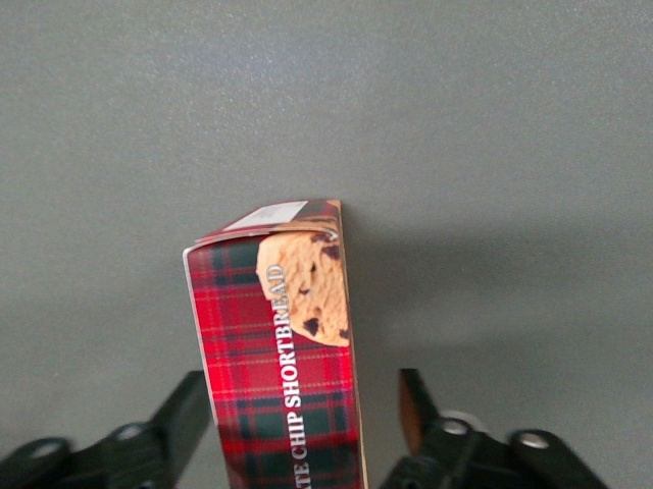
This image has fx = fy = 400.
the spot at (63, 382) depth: 7.7 inches.
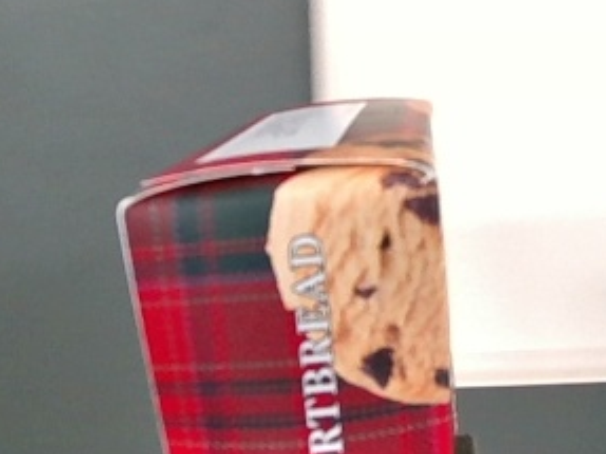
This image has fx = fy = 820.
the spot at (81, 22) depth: 18.1 inches.
